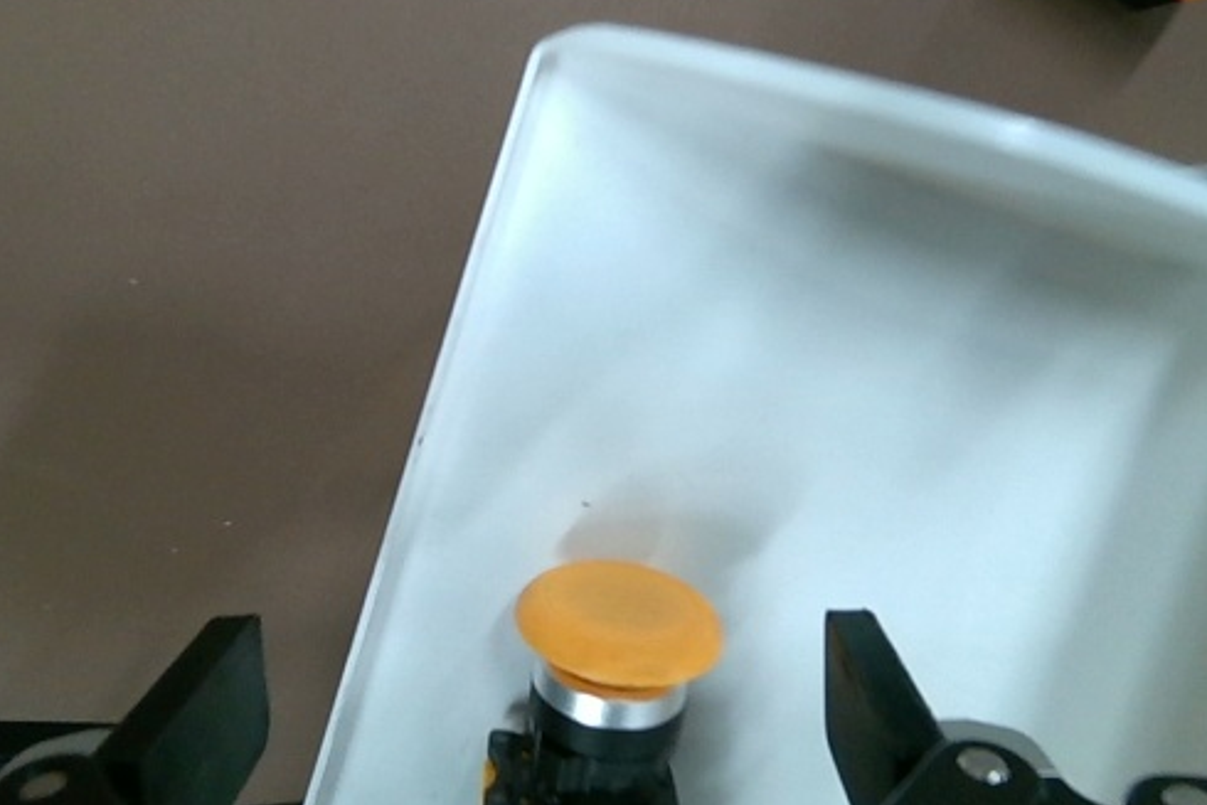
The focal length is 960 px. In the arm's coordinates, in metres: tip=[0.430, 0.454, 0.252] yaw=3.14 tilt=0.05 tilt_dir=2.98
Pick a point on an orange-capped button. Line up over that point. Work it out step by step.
Orange-capped button: at (619, 626)
Spot straight below the gripper: (544, 618)
Error right in the picture ≈ 0.013 m
Error up in the picture ≈ -0.002 m
Picture right, in the arm's axes = (cos(yaw), sin(yaw)) = (cos(3.14), sin(3.14)) = (-1.000, 0.002)
Picture up, in the arm's axes = (-sin(yaw), cos(yaw)) = (-0.002, -1.000)
Move = error right · picture right + error up · picture up = 0.013 · (-1.000, 0.002) + (-0.002) · (-0.002, -1.000) = (-0.013, 0.002) m
Target = tip + move = (0.430, 0.454) + (-0.013, 0.002) = (0.417, 0.456) m
Distance to move = √((-0.013)² + 0.002²) = 0.013 m
Lined up before moving (within 0.02 m)? 0.013 < 0.02, so yes
